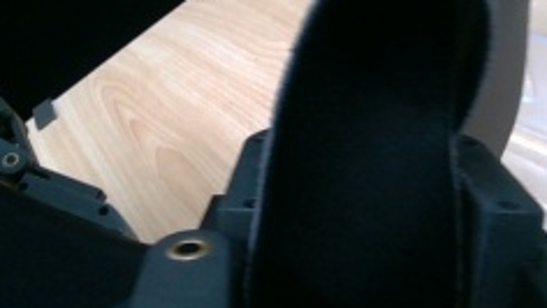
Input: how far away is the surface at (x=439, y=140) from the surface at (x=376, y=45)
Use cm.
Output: about 1.8 cm
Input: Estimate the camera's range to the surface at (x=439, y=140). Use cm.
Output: about 7.7 cm
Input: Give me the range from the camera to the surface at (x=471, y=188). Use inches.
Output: about 3.1 in
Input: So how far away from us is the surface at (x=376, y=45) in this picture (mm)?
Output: about 75 mm
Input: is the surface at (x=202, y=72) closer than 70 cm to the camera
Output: yes
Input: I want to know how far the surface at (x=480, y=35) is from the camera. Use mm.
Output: about 78 mm
